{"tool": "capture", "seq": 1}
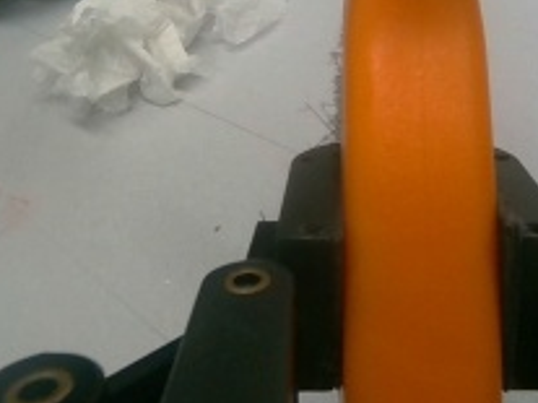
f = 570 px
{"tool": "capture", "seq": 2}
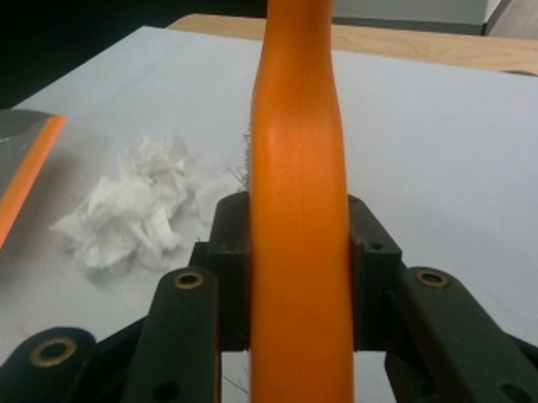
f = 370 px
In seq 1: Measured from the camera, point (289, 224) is 8.1 centimeters away.
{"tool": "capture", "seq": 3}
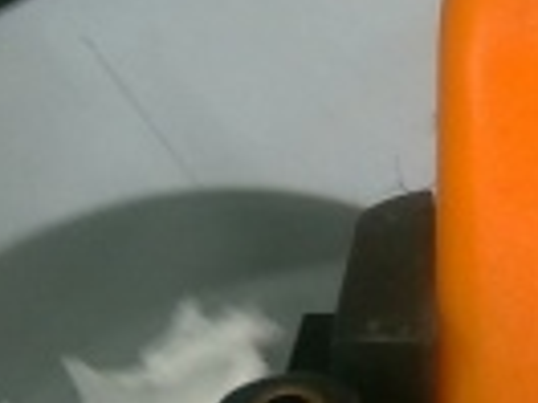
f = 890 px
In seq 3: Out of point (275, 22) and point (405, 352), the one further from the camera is point (275, 22).
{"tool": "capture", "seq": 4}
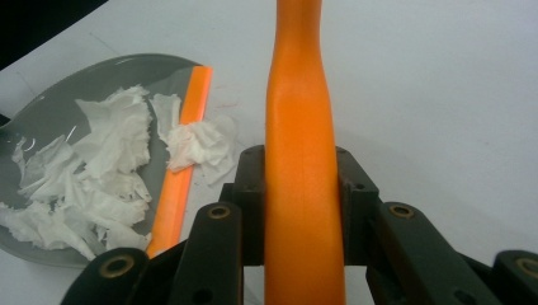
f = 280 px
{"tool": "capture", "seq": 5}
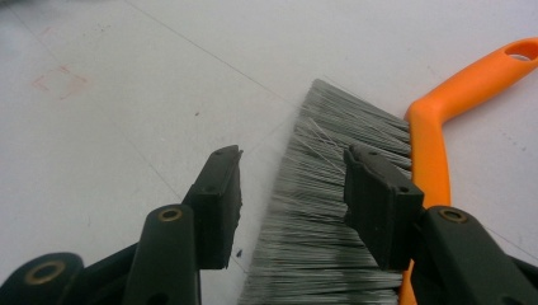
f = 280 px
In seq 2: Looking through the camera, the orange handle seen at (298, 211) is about 8.4 centimeters away.
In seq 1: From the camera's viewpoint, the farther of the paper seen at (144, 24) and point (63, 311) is the paper seen at (144, 24).
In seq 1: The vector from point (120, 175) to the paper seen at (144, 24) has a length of 8.3 centimeters.
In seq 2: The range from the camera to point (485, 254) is 21.2 centimeters.
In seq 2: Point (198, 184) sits 30.2 centimeters from the camera.
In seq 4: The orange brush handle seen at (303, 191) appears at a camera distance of 8.2 centimeters.
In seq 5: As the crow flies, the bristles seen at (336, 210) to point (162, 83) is 15.7 centimeters.
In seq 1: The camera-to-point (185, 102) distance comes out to 29.9 centimeters.
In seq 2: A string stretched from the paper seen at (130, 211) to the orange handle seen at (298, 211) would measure 18.5 centimeters.
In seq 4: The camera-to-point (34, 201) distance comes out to 20.1 centimeters.
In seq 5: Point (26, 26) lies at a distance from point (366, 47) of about 33.1 centimeters.
